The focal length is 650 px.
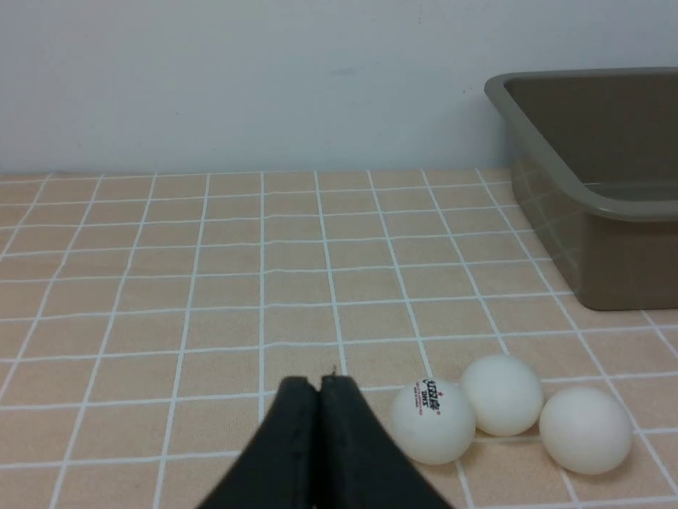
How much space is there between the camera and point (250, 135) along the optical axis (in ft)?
1.863

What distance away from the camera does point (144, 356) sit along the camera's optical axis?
369 mm

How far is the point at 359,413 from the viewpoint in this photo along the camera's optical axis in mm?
99

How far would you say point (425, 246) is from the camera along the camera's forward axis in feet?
1.553

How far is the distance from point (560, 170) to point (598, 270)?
0.202 feet

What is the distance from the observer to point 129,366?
362 mm

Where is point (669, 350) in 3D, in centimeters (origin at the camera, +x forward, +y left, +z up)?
(38.1, -18.7, -5.5)

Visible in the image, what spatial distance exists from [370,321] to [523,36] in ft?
0.931

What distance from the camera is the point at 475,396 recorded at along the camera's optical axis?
0.311 meters

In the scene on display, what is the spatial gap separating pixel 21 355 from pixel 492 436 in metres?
0.266

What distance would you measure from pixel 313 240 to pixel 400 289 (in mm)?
84

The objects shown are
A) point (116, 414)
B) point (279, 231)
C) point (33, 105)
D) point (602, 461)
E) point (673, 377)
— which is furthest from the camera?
point (33, 105)

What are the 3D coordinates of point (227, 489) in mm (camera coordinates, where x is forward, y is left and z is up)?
(79, 14, -29)

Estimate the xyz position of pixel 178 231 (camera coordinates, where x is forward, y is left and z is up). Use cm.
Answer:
(48.8, 12.2, 1.8)

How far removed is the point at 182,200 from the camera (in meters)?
0.531

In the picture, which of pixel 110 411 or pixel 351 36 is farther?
pixel 351 36

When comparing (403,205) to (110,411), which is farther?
(403,205)

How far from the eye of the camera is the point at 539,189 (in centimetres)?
44.4

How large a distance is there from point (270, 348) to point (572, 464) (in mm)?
171

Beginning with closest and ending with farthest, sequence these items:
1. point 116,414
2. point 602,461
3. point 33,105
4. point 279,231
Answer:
point 602,461 < point 116,414 < point 279,231 < point 33,105

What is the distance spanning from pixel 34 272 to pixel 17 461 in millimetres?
170

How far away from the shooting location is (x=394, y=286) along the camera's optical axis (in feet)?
1.415

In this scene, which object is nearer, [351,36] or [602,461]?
[602,461]
